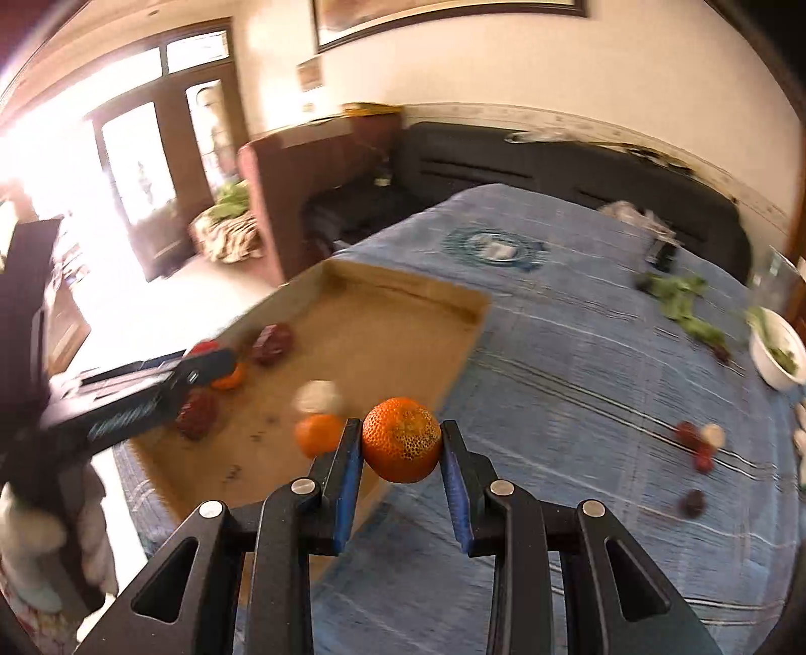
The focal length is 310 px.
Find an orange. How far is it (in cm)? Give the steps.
Pixel: (401, 441)
Opposite edges: (362, 440), (442, 440)
Apparent size = 442 − 362 = 80 px
Real size ≈ 2.8 cm
Depth = focal length × real size / apparent size = 310 × 2.8 / 80 = 10.8 cm
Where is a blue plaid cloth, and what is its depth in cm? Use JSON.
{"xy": [579, 363], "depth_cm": 25.8}
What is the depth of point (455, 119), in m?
1.360
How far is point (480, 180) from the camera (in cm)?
126.4
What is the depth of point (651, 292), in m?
0.325
